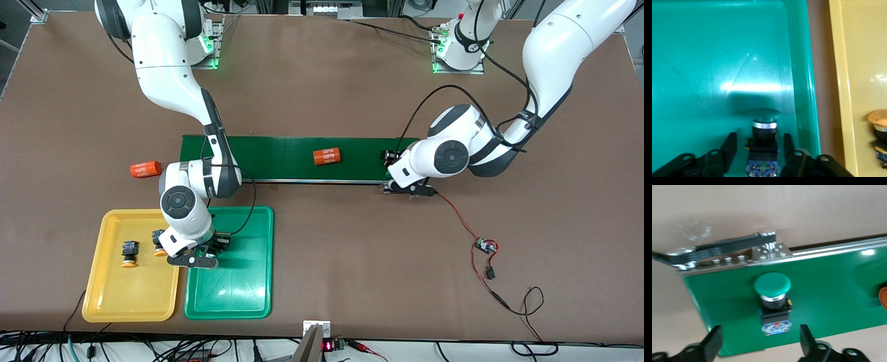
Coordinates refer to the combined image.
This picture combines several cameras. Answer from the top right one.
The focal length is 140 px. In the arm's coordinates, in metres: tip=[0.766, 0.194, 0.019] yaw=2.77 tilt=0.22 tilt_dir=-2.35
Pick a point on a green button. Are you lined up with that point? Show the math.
Green button: pixel (764, 127)
Going straight down, the gripper lands at: (760, 141)
Gap right in the image ≈ 0.003 m
Gap up in the image ≈ 0.016 m
Image right, in the arm's axes = (cos(yaw), sin(yaw)) = (cos(2.77), sin(2.77)) = (-0.932, 0.363)
Image up, in the arm's axes = (-sin(yaw), cos(yaw)) = (-0.363, -0.932)
Move = gap right × image right + gap up × image up = 0.003 × (-0.932, 0.363) + 0.016 × (-0.363, -0.932) = (-0.009, -0.014) m
Target = tip + move = (0.766, 0.194) + (-0.009, -0.014) = (0.757, 0.180) m
Distance to move = √((-0.009)² + (-0.014)²) = 0.017 m
Lined up (within 0.02 m)? 0.017 < 0.02, so yes
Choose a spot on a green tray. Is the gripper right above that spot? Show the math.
Green tray: pixel (707, 55)
Going straight down, the gripper lands at: (760, 141)
Gap right in the image ≈ -0.069 m
Gap up in the image ≈ 0.105 m
Image right, in the arm's axes = (cos(yaw), sin(yaw)) = (cos(2.77), sin(2.77)) = (-0.932, 0.363)
Image up, in the arm's axes = (-sin(yaw), cos(yaw)) = (-0.363, -0.932)
Move = gap right × image right + gap up × image up = -0.069 × (-0.932, 0.363) + 0.105 × (-0.363, -0.932) = (0.026, -0.123) m
Target = tip + move = (0.766, 0.194) + (0.026, -0.123) = (0.792, 0.071) m
Distance to move = √(0.026² + (-0.123)²) = 0.126 m
Lined up (within 0.02 m)? 0.126 ≥ 0.02, so no
